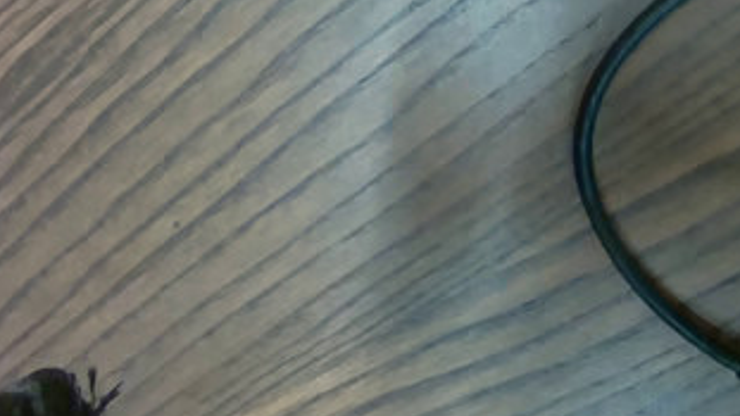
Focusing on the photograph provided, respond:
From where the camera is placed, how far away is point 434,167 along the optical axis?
19.7 cm

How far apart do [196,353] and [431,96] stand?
10.3 cm

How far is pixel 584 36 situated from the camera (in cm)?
17.8

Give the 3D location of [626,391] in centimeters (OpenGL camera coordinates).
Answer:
(6.6, -4.7, -19.7)

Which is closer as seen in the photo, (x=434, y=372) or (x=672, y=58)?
(x=672, y=58)

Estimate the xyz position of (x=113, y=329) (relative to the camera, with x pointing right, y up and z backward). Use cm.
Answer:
(-7.4, -3.5, -23.9)

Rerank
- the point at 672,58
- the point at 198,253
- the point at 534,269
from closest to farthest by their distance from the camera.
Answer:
the point at 672,58
the point at 534,269
the point at 198,253

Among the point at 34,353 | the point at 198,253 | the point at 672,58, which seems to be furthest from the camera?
the point at 34,353

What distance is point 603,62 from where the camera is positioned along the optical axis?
0.177 m

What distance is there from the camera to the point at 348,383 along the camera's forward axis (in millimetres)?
221

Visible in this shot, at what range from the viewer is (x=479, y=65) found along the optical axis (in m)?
0.187

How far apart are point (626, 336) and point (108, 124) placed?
0.495 ft

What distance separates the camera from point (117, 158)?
0.224 meters

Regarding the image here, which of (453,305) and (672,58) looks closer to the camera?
(672,58)

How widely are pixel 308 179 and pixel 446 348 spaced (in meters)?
0.058

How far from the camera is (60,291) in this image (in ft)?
0.792

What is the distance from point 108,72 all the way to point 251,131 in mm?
44

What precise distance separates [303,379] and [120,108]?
0.297 ft

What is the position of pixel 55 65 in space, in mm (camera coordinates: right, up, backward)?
(-86, 40, -222)

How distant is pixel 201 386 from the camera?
23.5 centimetres

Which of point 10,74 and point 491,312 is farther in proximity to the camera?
point 10,74

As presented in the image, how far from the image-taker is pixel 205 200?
0.719 feet

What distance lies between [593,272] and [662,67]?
0.054 meters
